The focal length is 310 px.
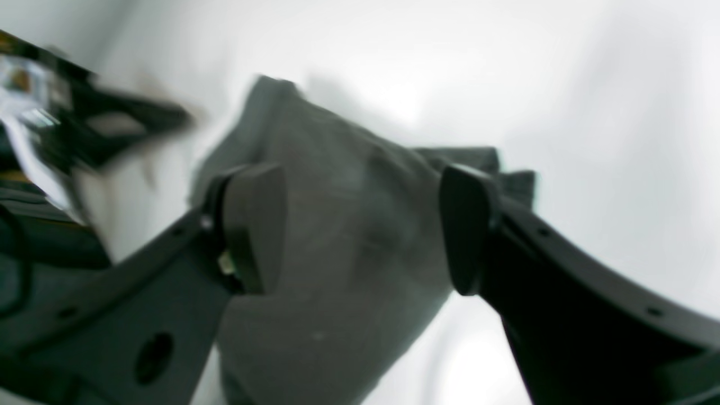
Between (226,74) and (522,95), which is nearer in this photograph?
(522,95)

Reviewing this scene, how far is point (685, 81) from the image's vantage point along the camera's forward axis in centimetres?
17.7

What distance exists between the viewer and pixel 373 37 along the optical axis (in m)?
0.296

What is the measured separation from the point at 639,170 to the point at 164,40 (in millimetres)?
638

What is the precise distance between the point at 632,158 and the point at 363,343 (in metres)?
0.213

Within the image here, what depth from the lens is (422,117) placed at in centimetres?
25.3

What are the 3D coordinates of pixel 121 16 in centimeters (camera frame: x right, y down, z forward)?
(-49.1, -38.4, 62.4)

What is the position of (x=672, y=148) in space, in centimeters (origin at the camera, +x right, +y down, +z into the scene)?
(17.9, -3.1, 17.4)

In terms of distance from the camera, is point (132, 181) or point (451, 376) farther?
point (132, 181)

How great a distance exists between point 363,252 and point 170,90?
41.6cm

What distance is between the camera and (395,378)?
0.218 meters

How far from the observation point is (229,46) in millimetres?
410

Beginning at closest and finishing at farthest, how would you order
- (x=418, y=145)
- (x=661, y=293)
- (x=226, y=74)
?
(x=661, y=293) < (x=418, y=145) < (x=226, y=74)

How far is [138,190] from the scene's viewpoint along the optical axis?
43.7 centimetres

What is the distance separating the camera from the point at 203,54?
0.435 meters

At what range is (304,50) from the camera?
0.339 meters

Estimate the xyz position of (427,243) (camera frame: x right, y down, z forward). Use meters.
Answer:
(0.049, 0.030, 0.226)

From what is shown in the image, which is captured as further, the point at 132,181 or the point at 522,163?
the point at 132,181

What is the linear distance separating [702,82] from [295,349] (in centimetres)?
32.2

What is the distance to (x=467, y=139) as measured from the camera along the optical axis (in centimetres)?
23.1

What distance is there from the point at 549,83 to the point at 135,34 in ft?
2.269

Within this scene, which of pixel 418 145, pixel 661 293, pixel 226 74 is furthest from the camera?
pixel 226 74

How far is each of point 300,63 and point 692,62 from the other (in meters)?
0.313
